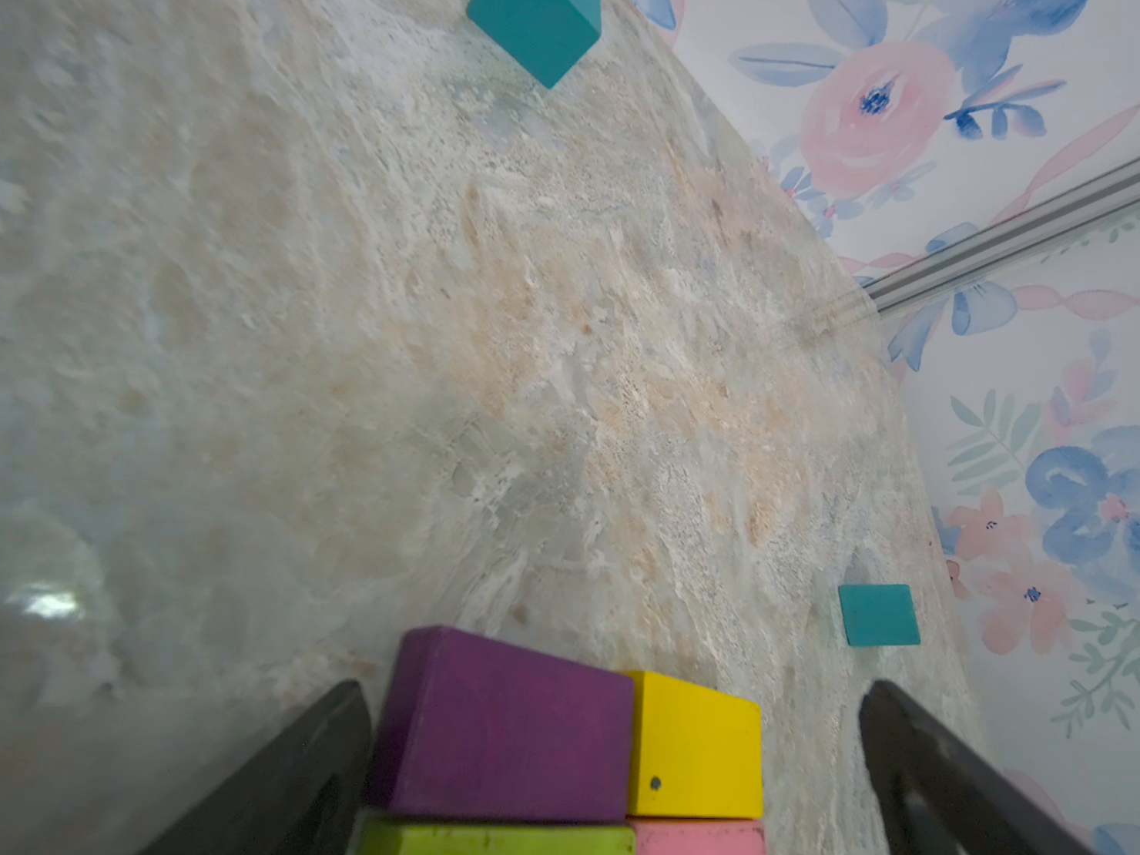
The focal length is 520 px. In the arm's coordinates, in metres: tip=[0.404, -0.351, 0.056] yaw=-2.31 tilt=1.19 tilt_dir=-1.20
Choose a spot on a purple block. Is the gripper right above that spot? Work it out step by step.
Purple block: at (506, 725)
Going straight down, the gripper lands at: (525, 703)
Offset right in the picture ≈ -0.005 m
Offset up in the picture ≈ -0.003 m
Picture right, in the arm's axes = (cos(yaw), sin(yaw)) = (cos(-2.31), sin(-2.31)) = (-0.674, -0.739)
Picture up, in the arm's axes = (-sin(yaw), cos(yaw)) = (0.739, -0.674)
Move = offset right · picture right + offset up · picture up = -0.005 · (-0.674, -0.739) + (-0.003) · (0.739, -0.674) = (0.001, 0.006) m
New position = tip + move = (0.404, -0.351) + (0.001, 0.006) = (0.405, -0.345) m
Distance to move = √(0.001² + 0.006²) = 0.006 m
Lined up (within 0.02 m)? 0.006 < 0.02, so yes
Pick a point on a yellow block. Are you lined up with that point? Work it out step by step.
Yellow block: at (692, 745)
Going straight down, the gripper lands at: (525, 703)
Offset right in the picture ≈ 0.060 m
Offset up in the picture ≈ -0.008 m
Picture right, in the arm's axes = (cos(yaw), sin(yaw)) = (cos(-2.31), sin(-2.31)) = (-0.674, -0.739)
Picture up, in the arm's axes = (-sin(yaw), cos(yaw)) = (0.739, -0.674)
Move = offset right · picture right + offset up · picture up = 0.060 · (-0.674, -0.739) + (-0.008) · (0.739, -0.674) = (-0.046, -0.039) m
New position = tip + move = (0.404, -0.351) + (-0.046, -0.039) = (0.358, -0.390) m
Distance to move = √((-0.046)² + (-0.039)²) = 0.060 m
Lined up (within 0.02 m)? 0.060 ≥ 0.02, so no
